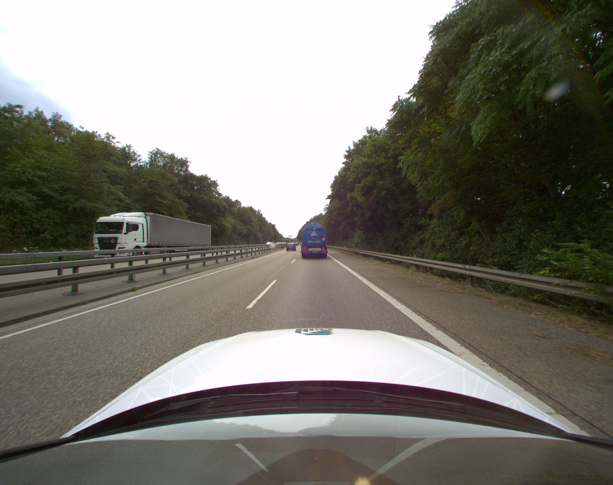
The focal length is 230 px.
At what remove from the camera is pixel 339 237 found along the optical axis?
57.4 metres

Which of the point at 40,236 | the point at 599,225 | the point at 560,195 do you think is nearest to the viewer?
the point at 599,225

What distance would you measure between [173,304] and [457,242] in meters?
12.7

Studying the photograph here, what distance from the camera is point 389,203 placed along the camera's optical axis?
768 inches

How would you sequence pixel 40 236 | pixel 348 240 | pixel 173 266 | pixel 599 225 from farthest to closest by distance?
pixel 348 240, pixel 40 236, pixel 173 266, pixel 599 225

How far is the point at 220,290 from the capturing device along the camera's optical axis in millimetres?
7504

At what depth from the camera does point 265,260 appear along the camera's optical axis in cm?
1952

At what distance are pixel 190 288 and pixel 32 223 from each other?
92.0 ft

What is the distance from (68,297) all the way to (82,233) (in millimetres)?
24555

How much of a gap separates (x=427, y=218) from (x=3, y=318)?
20.7m

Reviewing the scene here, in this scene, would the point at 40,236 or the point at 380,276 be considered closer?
the point at 380,276

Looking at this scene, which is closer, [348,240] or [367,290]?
[367,290]

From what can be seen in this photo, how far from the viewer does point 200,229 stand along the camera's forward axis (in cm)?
3099

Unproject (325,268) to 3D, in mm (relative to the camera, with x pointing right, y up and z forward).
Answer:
(838, -1593, 13566)

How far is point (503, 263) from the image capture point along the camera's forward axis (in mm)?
9022

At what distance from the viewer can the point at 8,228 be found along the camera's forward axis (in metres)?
18.1

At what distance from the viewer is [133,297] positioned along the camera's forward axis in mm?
6686

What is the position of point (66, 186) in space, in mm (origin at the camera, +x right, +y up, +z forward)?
(-23108, 5044, 21706)

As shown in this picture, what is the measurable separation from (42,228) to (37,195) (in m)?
3.34

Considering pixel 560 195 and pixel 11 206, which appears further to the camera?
pixel 11 206

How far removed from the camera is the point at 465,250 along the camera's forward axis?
1136cm

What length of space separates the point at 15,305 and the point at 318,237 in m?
17.2

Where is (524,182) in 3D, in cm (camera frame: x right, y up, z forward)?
(735, 198, 789)
